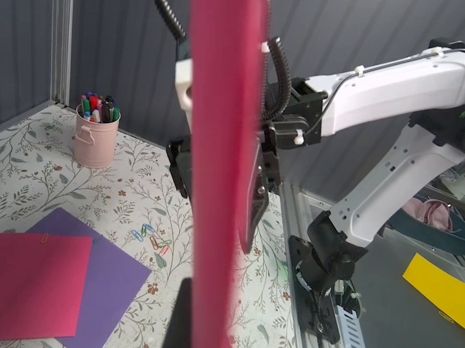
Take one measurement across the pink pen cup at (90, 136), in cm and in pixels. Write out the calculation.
Real size ≈ 8.5 cm
Edges: (75, 134), (115, 141)
Size in the image = √((115 − 75)² + (141 − 134)²) = 41 px
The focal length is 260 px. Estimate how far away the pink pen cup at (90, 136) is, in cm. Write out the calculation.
Distance = focal length × real size / size in the image = 260 × 8.5 / 41 = 53.9 cm
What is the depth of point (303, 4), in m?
0.591
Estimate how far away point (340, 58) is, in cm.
62.2
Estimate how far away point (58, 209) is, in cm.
49.4
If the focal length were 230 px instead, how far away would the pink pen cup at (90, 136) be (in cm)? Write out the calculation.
Distance = focal length × real size / size in the image = 230 × 8.5 / 41 = 47.7 cm
